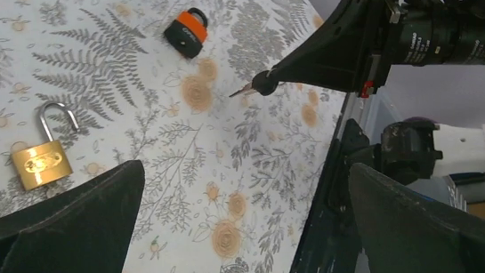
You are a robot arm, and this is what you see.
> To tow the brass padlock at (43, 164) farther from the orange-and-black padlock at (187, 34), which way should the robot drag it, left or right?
Left
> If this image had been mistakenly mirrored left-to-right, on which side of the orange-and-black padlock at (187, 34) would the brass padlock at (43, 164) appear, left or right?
Right
